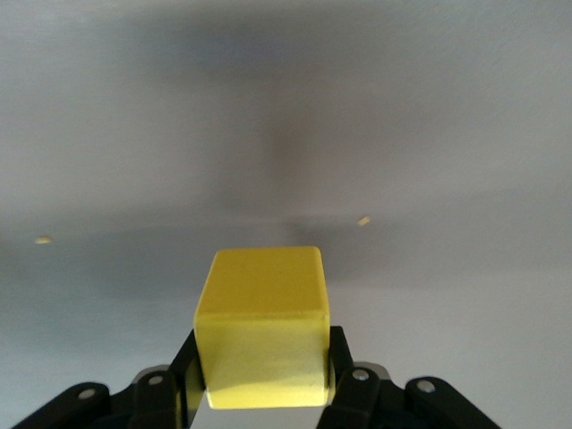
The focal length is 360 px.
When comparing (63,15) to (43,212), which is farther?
(43,212)

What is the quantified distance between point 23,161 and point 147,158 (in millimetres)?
76

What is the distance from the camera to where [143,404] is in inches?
3.91

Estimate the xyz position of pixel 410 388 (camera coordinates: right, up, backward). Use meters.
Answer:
(0.038, -0.052, -0.106)

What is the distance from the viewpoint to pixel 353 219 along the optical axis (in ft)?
0.632

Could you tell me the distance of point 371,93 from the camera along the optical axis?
0.517 ft

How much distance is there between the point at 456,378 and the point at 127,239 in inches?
9.65

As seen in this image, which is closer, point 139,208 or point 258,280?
point 258,280

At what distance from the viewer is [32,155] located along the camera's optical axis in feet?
0.650

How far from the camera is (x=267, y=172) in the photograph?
0.606ft

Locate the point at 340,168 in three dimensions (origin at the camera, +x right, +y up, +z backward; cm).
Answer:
(2.8, 2.3, -17.8)

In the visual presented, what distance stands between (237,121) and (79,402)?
0.418 feet

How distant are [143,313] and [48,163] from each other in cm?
11.9

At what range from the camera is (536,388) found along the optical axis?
0.805 feet

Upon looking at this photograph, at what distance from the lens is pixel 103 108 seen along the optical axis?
0.583 feet

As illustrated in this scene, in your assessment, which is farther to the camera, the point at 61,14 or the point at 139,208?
the point at 139,208

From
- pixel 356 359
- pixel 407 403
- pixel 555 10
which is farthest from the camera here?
pixel 356 359

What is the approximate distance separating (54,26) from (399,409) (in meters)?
0.207

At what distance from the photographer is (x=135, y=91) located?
0.171m

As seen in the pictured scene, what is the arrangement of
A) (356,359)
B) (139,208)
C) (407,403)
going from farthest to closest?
1. (356,359)
2. (139,208)
3. (407,403)

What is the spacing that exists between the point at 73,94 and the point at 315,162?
4.91 inches

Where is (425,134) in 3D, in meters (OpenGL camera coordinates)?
(0.065, 0.037, -0.164)

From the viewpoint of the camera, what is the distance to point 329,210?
0.192m
